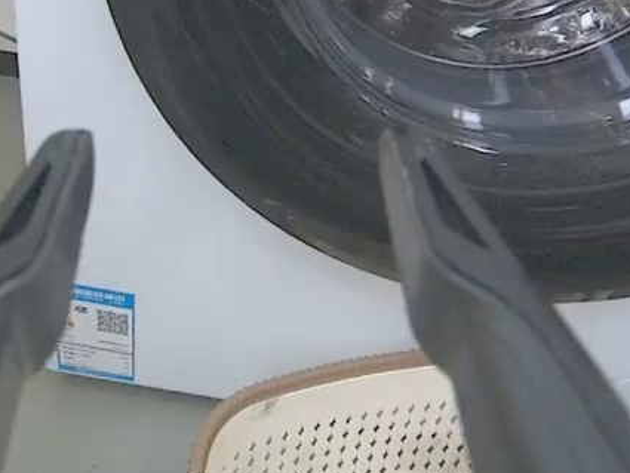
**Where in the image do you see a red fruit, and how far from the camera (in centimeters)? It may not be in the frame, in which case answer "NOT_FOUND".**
NOT_FOUND

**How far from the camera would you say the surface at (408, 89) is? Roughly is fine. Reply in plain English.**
The depth of the surface at (408, 89) is 47 centimetres.

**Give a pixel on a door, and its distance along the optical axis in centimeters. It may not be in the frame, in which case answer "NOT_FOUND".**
(236, 146), 44 centimetres

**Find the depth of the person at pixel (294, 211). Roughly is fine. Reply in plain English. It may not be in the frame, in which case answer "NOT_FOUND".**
NOT_FOUND

